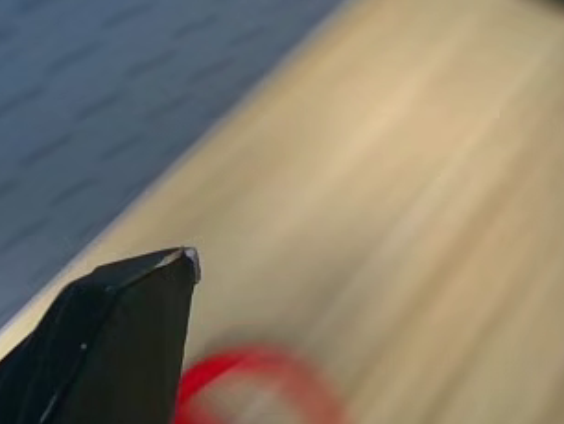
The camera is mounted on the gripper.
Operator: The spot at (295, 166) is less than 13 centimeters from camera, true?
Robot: no
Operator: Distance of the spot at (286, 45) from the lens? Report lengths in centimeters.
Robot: 32.3 centimeters
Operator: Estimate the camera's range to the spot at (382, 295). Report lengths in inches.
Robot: 10.7 inches
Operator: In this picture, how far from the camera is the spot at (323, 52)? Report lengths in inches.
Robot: 13.1 inches
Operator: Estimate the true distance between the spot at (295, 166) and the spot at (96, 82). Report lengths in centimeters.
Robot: 8.8 centimeters
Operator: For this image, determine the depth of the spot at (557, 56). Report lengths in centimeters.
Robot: 31.8 centimeters
